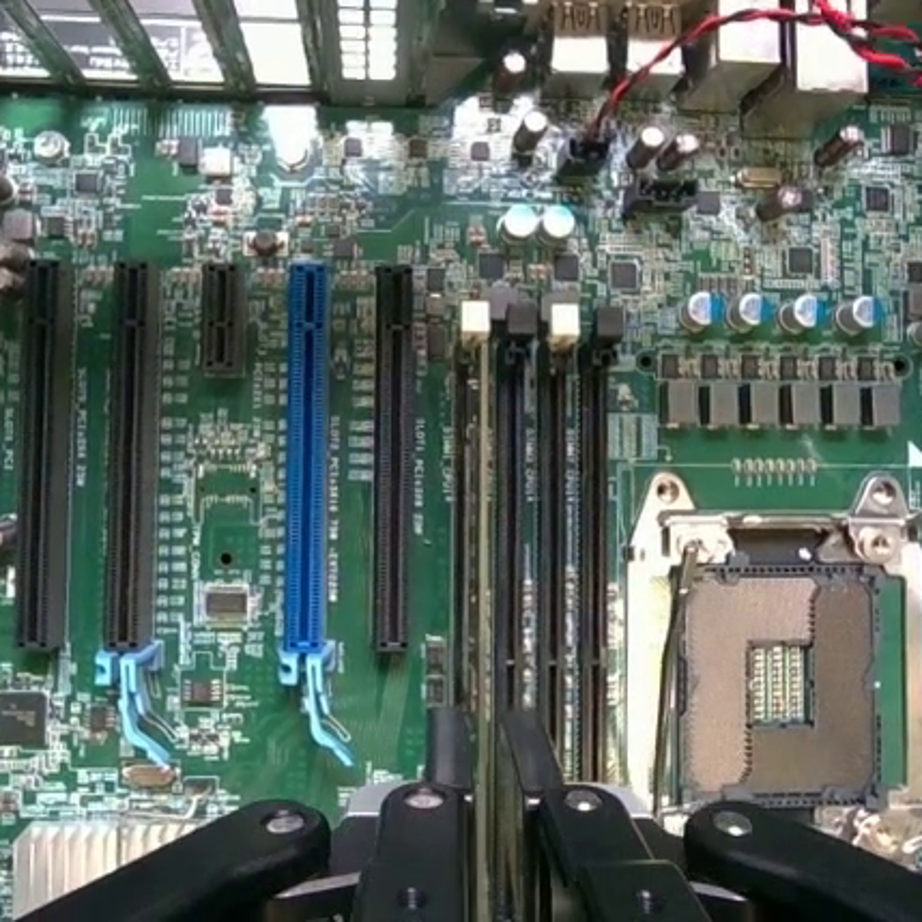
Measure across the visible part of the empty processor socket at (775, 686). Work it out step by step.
Physical size ≈ 4.8 cm
Opposite edges: (688, 686), (873, 686)
Apparent size = 873 - 688 = 185 px
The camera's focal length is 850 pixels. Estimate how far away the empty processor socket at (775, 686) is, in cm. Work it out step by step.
Distance from the camera = focal length × physical size / apparent size = 850 × 4.8 / 185 = 22.1 cm
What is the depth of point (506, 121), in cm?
21.5
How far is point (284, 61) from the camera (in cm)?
19.5
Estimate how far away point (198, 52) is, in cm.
19.4
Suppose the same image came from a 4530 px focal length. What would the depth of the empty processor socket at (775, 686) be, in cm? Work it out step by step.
Distance from the camera = focal length × physical size / apparent size = 4530 × 4.8 / 185 = 117.5 cm
